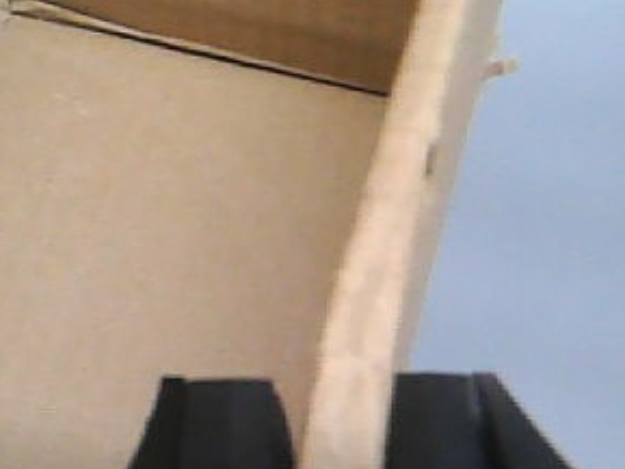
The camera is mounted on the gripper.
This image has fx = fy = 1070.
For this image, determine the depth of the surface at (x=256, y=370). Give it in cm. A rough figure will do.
It's about 29 cm away.

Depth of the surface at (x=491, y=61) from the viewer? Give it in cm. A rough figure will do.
40 cm or so.

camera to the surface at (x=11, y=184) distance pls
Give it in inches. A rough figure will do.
That's 12 in.

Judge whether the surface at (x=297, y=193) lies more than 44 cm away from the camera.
No.

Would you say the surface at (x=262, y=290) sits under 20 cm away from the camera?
No.

